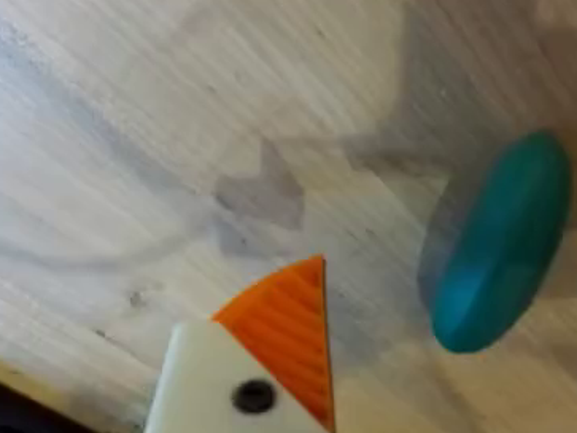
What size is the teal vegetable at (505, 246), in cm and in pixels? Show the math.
Physical span ~ 8.7 cm
Edge pixels: (455, 352), (556, 139)
Span in the image = sqrt((556 - 455)**2 + (352 - 139)**2) = 236 px
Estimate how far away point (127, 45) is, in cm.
17.8
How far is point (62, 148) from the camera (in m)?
0.198
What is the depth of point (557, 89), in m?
0.186
